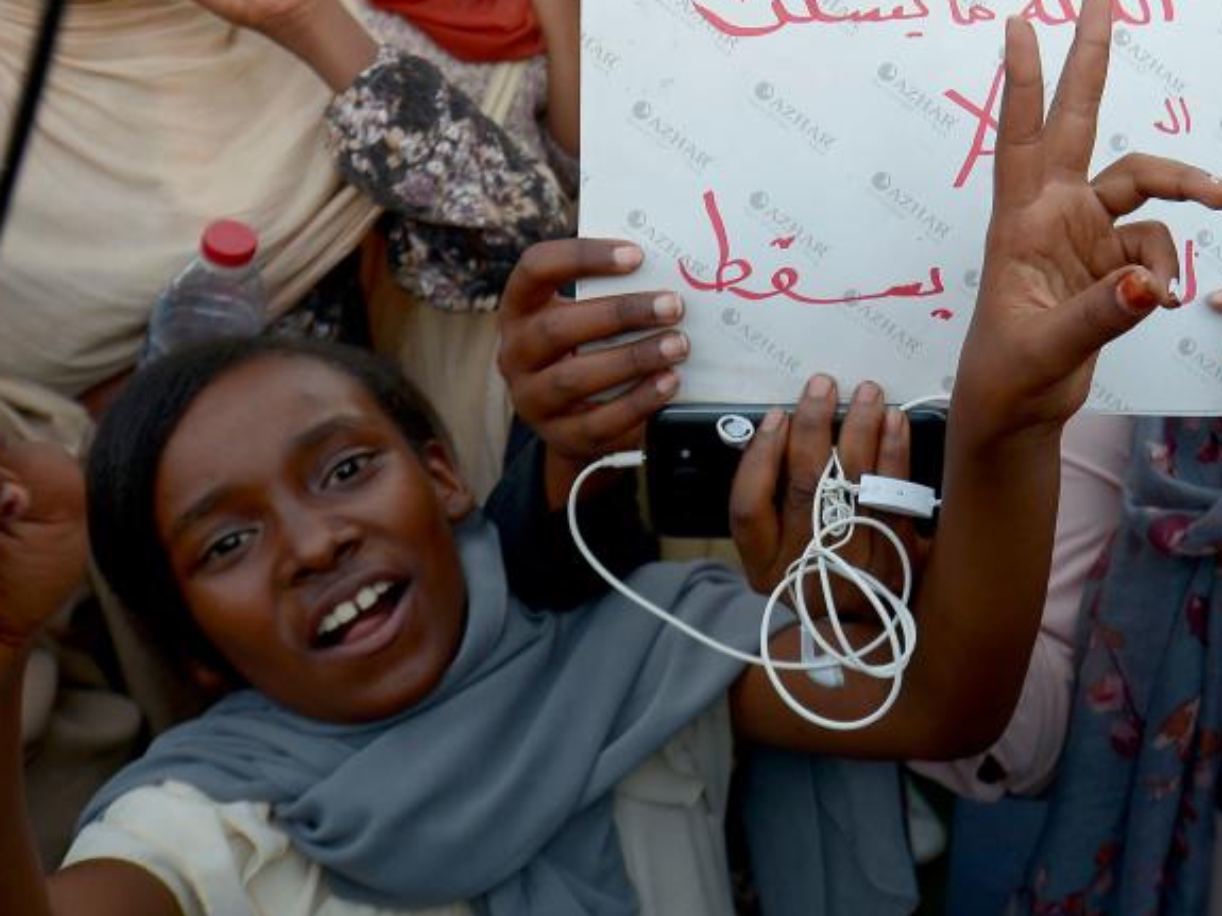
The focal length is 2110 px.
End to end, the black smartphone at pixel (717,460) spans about six inches.
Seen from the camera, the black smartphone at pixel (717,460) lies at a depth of forty-three inches.
